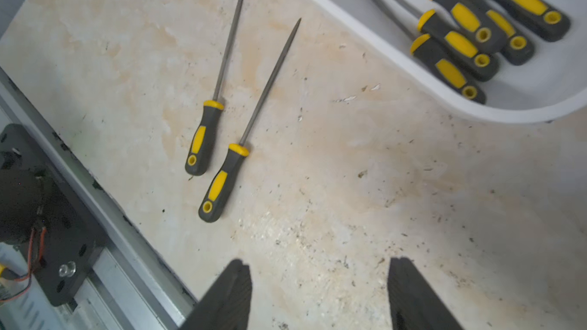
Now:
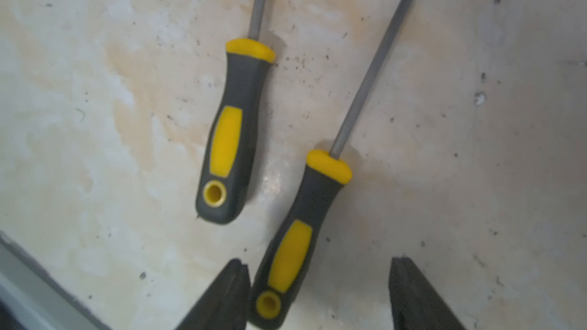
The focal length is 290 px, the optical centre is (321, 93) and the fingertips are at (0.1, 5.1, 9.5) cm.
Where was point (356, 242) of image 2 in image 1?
[251, 187]
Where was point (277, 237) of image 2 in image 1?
[214, 178]
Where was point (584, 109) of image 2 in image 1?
[340, 119]
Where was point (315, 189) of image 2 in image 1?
[232, 158]
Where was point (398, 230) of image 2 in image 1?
[269, 180]
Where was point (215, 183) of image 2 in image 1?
[192, 156]
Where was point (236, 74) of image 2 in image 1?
[205, 113]
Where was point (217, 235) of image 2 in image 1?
[195, 187]
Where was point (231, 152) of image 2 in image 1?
[200, 143]
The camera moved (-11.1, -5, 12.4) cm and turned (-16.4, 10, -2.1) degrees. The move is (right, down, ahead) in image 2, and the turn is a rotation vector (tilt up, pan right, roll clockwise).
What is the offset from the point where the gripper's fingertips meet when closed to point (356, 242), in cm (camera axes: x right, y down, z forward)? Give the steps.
In image 1: (251, 187)
Lens distortion: small
Corrected for the turn = (251, 187) rotated by (16.4, -10, 2.1) degrees = (197, 100)
Shift in x = 197 - 356 = -159 px
Pixels from centre = 197 - 321 = -124 px
Depth = (focal length · move right - pixels from centre · move ahead) / shift = (290 · (-11.1) - (-124) · 12.4) / (-159) = (-3219 - (-1537.6)) / (-159) = -1681.4 / (-159) = 10.6 cm
Right of the camera ≈ 1.3 cm
Down from the camera ≈ 5.1 cm
From the fingertips = (right, down, depth) - fingertips = (1.3, 5.1, 10.6) - (0.1, 5.1, 9.5) = (1.2, 0.0, 1.1) cm
Between the fingers? maybe
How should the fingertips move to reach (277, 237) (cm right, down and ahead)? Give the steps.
In image 1: (214, 178)
Lens distortion: small
Corrected for the turn = (214, 178) rotated by (16.4, -10, 2.1) degrees = (156, 91)
Shift in y = 91 - 237 = -146 px
Pixels from centre = 91 - 93 = -2 px
Depth = (focal length · move down - pixels from centre · move ahead) / shift = (290 · (-5) - (-2) · 12.4) / (-146) = (-1450 - (-24.8)) / (-146) = -1425.2 / (-146) = 9.8 cm
Right of the camera ≈ -1.5 cm
Down from the camera ≈ 4.5 cm
From the fingertips = (right, down, depth) - fingertips = (-1.5, 4.5, 9.8) - (0.1, 5.1, 9.5) = (-1.6, -0.6, 0.3) cm
Between the fingers? yes
